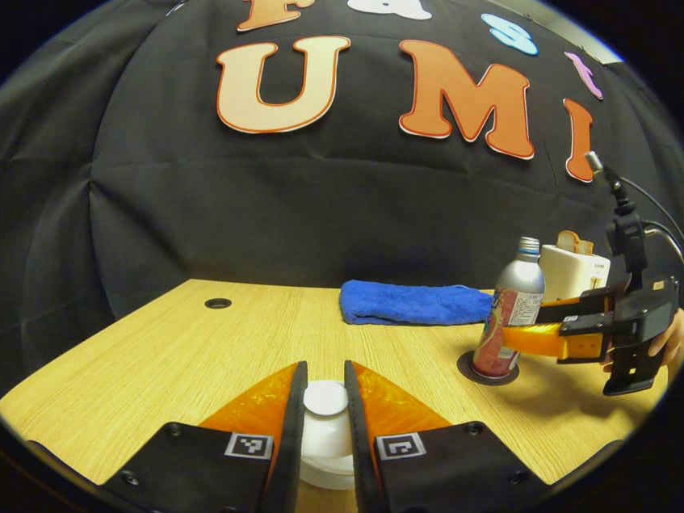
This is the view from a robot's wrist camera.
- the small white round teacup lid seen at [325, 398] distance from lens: 10.6 centimeters
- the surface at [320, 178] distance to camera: 51.9 centimeters
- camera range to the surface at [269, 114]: 46.8 centimeters
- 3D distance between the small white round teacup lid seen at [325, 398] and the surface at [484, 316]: 41.3 centimeters
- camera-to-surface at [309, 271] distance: 59.3 centimeters
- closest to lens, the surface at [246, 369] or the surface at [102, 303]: the surface at [246, 369]
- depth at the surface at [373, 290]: 51.7 centimeters
